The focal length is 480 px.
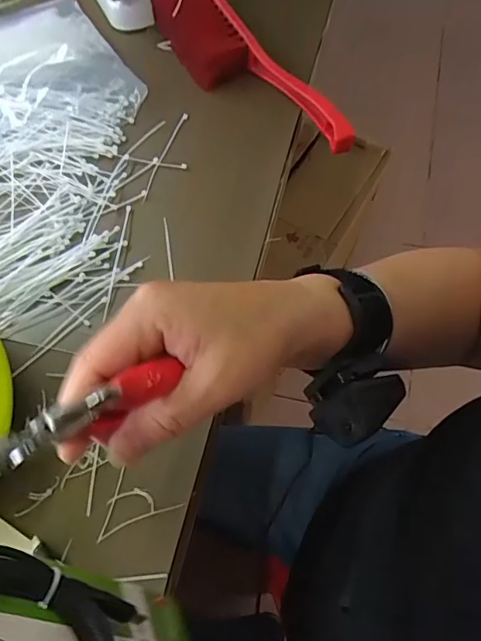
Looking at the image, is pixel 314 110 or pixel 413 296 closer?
pixel 413 296

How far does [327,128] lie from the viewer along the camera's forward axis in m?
0.48

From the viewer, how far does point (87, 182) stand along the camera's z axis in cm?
45.6

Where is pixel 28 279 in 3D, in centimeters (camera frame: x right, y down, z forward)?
(-18.2, -3.4, 40.6)

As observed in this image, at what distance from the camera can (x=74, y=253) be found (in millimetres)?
415

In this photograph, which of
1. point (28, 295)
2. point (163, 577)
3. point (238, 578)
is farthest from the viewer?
point (238, 578)

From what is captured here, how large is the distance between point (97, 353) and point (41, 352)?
20.5 cm

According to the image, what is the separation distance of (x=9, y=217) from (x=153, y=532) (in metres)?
0.31

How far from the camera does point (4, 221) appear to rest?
439 mm

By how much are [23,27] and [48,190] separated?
21.9 cm

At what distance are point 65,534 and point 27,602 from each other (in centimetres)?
13.1

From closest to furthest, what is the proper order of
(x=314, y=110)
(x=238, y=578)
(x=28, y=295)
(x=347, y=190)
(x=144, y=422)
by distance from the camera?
(x=144, y=422)
(x=28, y=295)
(x=314, y=110)
(x=238, y=578)
(x=347, y=190)

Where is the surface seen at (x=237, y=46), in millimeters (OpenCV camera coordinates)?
(-3, -272, 493)

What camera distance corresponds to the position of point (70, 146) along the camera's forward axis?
47.4 cm

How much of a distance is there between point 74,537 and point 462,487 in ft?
0.80

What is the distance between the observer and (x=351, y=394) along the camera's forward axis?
249 mm

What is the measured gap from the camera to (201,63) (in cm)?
52.7

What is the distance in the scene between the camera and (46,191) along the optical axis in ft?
1.49

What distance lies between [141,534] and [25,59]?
477 millimetres

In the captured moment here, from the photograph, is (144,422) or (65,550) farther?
(65,550)

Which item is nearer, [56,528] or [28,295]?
[56,528]

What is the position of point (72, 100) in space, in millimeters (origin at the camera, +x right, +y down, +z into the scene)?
(-172, -224, 497)

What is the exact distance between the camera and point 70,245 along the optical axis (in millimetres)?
424
